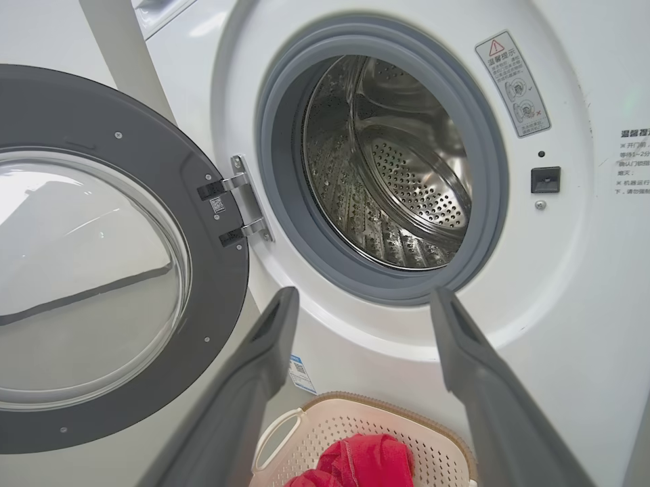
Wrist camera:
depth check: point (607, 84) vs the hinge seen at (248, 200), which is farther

From the camera's viewpoint, the farther of point (607, 84) and the hinge seen at (248, 200) is the hinge seen at (248, 200).

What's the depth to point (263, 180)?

In camera coordinates, point (263, 180) has a depth of 18.2 inches.

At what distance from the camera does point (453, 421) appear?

Seen from the camera, point (453, 421) lies at a depth of 16.8 inches.

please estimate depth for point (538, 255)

The distance from the camera to point (538, 255) is 11.0 inches.

